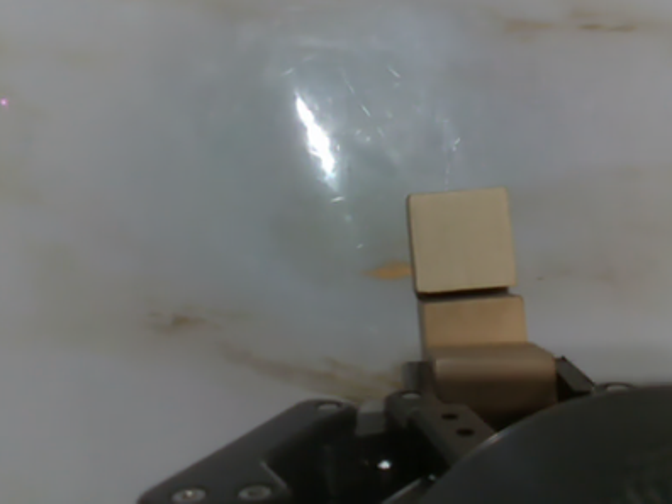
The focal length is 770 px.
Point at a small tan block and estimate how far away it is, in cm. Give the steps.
Pixel: (459, 221)
Edges: (410, 245), (512, 236)
Apparent size = √((512 − 410)² + (245 − 236)²) = 102 px
True size ≈ 3.0 cm
Distance from the camera = focal length × true size / apparent size = 770 × 3.0 / 102 = 22.6 cm
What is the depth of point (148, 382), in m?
0.26
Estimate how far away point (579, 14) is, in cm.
25.9
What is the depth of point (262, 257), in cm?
25.7
